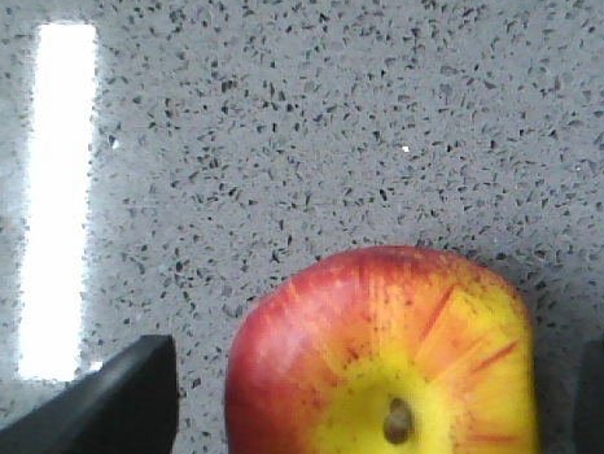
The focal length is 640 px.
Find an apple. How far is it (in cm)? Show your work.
Location: (381, 404)
Opposite edges: (226, 401), (534, 401)
Size in the image = 534 - 226 = 308 px
Real size ≈ 5.6 cm
Distance = focal length * real size / size in the image = 640 * 5.6 / 308 = 11.6 cm
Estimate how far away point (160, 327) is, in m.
0.177
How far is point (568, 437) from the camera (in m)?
0.169
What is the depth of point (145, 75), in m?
0.179
